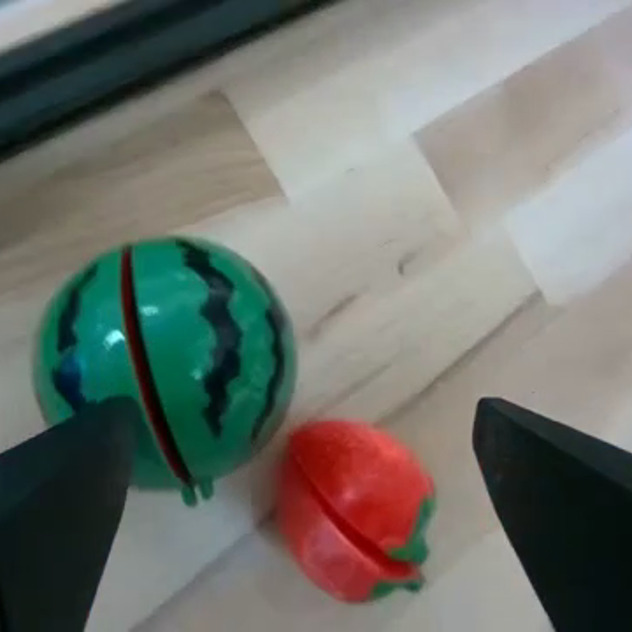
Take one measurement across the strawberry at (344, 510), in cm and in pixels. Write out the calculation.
True span: about 4.2 cm
Edge pixels: (274, 501), (427, 521)
Span in pixels = sqrt((427 - 274)^2 + (521 - 501)^2) = 154 px
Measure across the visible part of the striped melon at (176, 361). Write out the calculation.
True span: about 5.8 cm
Edge pixels: (64, 284), (276, 431)
Span in pixels = sqrt((276 - 64)^2 + (431 - 284)^2) = 258 px
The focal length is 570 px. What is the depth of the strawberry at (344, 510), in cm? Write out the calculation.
Distance from the camera = focal length * true span / span in pixels = 570 * 4.2 / 154 = 15.5 cm
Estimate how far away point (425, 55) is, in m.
0.209
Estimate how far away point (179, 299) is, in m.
0.118
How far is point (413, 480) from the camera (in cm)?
15.2
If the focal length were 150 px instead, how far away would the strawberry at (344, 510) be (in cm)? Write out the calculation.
Distance from the camera = focal length * true span / span in pixels = 150 * 4.2 / 154 = 4.1 cm
